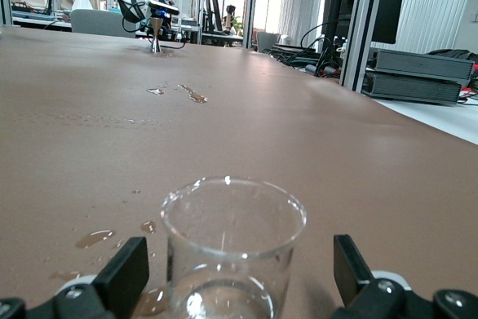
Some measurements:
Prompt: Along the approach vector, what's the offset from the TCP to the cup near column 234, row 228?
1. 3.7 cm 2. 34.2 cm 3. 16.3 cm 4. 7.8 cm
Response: 1. 3.7 cm

